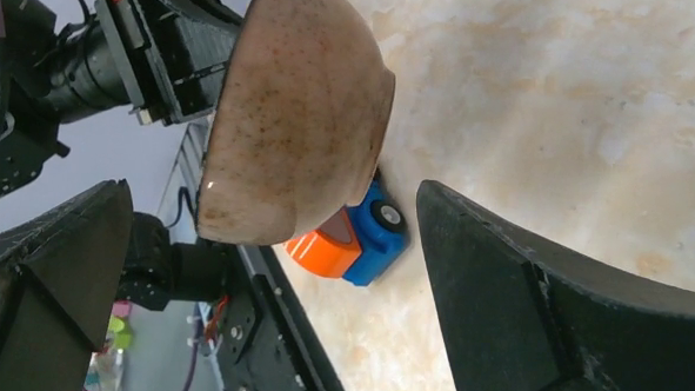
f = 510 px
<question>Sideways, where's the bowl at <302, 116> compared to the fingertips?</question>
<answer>1.1 centimeters right</answer>
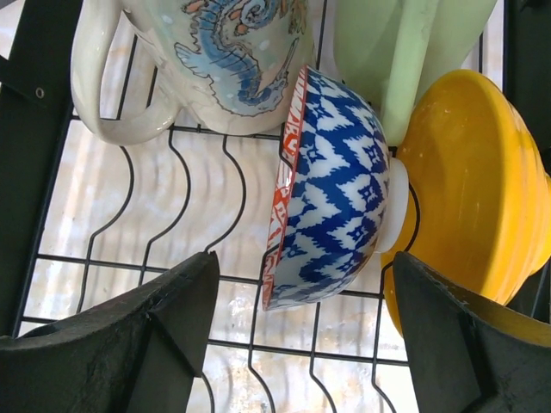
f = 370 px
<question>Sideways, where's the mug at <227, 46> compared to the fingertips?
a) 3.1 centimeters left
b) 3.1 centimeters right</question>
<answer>a)</answer>
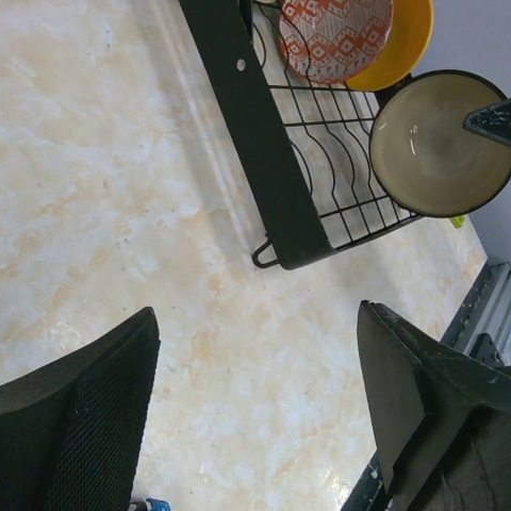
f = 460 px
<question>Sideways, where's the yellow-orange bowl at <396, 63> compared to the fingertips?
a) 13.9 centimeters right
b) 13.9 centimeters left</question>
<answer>a)</answer>
